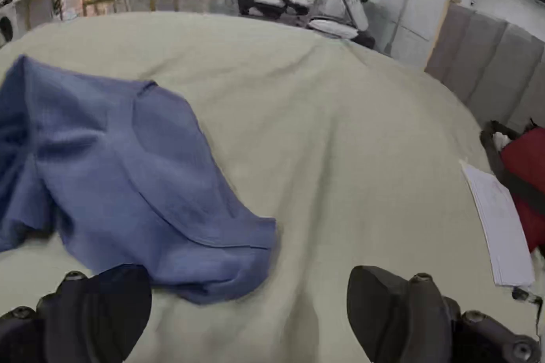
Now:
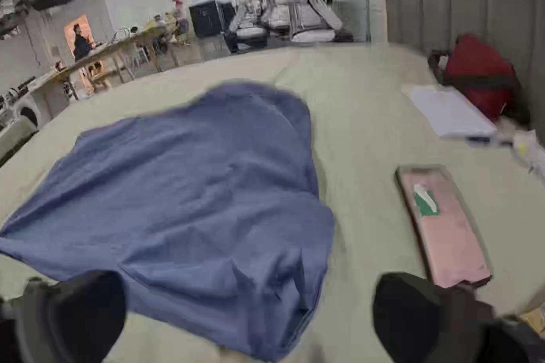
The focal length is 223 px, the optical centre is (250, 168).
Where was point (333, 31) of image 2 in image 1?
[357, 30]
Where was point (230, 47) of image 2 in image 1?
[241, 7]
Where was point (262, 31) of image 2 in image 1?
[280, 3]
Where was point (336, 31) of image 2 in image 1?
[359, 31]
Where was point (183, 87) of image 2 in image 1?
[149, 40]
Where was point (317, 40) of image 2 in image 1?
[338, 34]
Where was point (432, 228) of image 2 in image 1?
out of view
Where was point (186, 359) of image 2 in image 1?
out of view
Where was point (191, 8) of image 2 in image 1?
out of view
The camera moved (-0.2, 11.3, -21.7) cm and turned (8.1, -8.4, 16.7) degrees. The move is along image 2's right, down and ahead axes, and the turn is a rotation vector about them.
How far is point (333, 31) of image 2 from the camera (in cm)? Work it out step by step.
In image 1: (357, 30)
Lens distortion: too large to triangulate
Depth by eye: about 199.4 cm
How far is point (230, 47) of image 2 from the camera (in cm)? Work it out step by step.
In image 1: (241, 7)
Lens distortion: too large to triangulate
Depth by eye: about 338.7 cm
